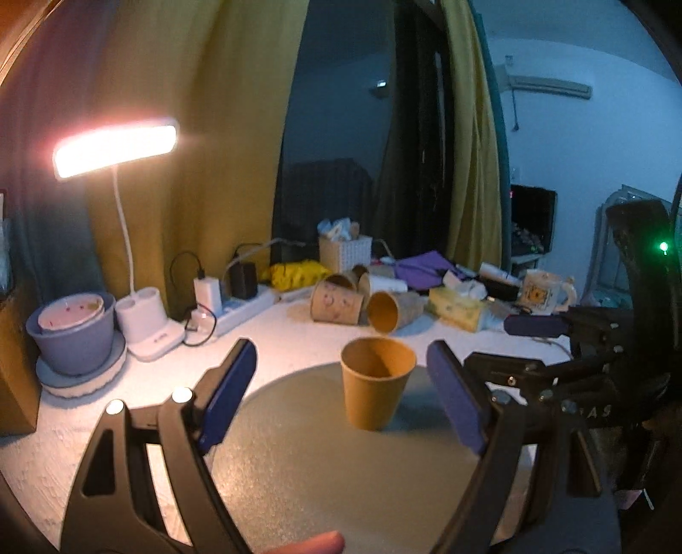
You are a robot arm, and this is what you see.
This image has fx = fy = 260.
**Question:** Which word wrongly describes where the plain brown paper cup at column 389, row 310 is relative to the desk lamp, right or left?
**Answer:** left

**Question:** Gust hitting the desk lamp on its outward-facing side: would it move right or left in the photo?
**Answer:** right

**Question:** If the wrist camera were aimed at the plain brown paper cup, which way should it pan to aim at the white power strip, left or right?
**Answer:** left

